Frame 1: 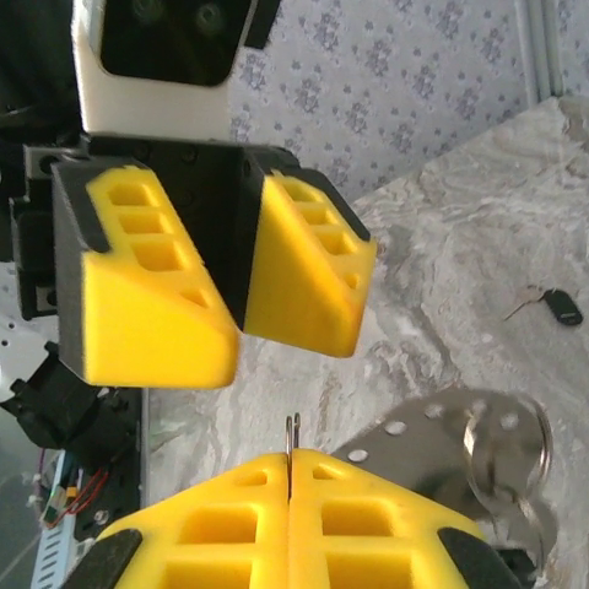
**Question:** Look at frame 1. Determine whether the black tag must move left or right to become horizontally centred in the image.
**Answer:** Left.

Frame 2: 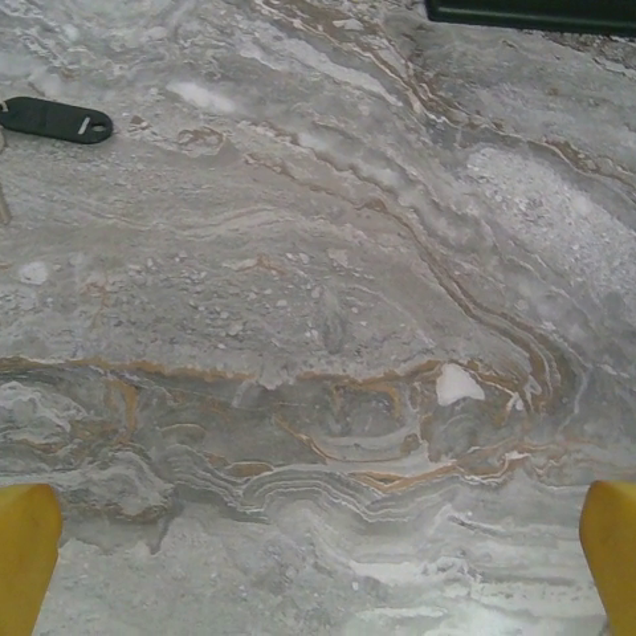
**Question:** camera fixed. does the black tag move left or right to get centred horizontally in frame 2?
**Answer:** Right.

